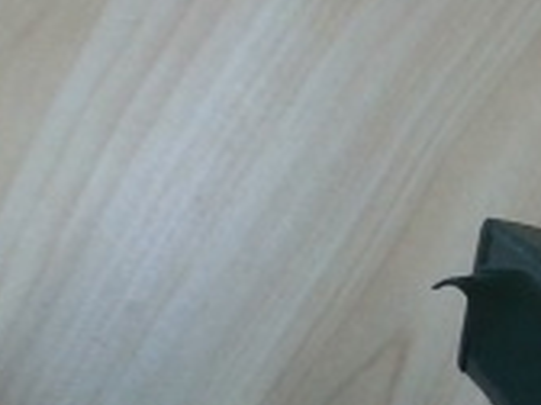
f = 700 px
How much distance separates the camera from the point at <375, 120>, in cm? 18.1
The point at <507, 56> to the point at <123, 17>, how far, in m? 0.105
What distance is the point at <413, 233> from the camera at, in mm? 164
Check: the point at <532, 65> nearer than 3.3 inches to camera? No
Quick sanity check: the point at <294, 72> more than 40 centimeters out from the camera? No
